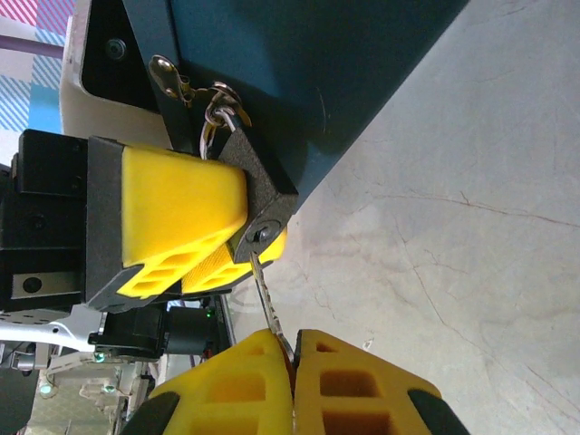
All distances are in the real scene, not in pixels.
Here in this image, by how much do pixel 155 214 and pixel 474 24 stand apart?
16.5cm

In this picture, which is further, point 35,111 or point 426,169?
point 35,111

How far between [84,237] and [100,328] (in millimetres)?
314

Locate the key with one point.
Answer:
(265, 292)

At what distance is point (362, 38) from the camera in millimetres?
78

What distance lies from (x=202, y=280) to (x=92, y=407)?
4.33 m

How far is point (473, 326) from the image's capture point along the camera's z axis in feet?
0.45

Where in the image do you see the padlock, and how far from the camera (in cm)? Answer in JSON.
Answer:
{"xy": [260, 193], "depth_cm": 9.8}

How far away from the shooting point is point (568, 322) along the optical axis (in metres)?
0.11

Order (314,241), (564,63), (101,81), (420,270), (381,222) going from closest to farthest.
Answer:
(564,63) → (101,81) → (420,270) → (381,222) → (314,241)

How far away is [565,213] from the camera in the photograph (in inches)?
4.45

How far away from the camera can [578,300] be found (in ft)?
0.35

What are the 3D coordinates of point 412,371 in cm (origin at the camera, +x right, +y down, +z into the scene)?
(5.7, 6.9, 15.9)

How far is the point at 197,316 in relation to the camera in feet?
1.54

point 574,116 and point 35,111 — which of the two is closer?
point 574,116

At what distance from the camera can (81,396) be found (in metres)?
3.46

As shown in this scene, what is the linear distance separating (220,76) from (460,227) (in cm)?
11.2

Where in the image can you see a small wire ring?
(216,107)

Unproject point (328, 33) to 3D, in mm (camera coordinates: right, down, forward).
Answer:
(10, -43, 82)

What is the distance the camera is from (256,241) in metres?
0.11
